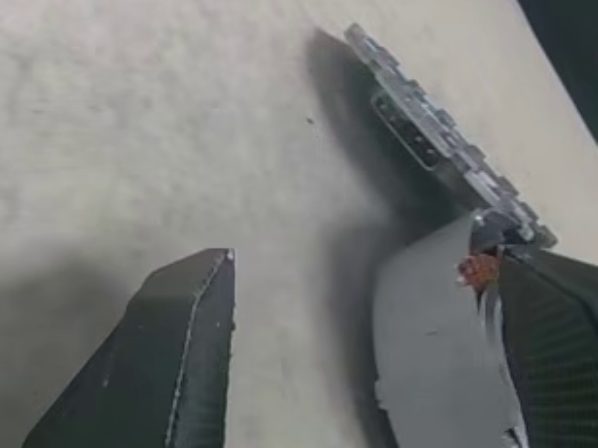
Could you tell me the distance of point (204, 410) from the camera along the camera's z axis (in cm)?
8.5

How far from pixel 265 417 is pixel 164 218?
0.121 feet

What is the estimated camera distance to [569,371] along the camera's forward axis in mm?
80

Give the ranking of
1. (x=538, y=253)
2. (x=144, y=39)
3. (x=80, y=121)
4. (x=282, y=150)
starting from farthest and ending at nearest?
(x=282, y=150)
(x=144, y=39)
(x=80, y=121)
(x=538, y=253)

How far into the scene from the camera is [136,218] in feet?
0.40

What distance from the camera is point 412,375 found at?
0.15 meters

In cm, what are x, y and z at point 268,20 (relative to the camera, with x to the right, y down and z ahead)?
(-0.8, -5.4, 20.1)

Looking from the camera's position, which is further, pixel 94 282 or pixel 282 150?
pixel 282 150

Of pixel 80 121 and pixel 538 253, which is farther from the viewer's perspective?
pixel 80 121

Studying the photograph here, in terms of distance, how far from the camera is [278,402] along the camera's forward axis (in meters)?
0.13

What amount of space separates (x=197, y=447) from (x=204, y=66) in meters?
0.10

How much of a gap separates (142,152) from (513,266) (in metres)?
0.07

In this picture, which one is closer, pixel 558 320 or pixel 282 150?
pixel 558 320

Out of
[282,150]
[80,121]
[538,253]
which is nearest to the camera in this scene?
[538,253]

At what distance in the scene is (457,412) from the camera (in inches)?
5.69

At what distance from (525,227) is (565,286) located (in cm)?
13.1

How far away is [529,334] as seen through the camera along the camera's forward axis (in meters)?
0.10

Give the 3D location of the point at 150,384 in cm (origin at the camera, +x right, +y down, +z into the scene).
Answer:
(-1.4, 1.5, 7.3)

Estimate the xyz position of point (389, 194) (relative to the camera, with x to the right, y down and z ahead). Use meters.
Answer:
(0.025, -0.008, 0.211)

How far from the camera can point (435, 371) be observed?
153 millimetres

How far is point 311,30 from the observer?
0.22m

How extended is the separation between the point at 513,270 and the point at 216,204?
5.9 centimetres

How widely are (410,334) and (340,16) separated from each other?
0.401ft
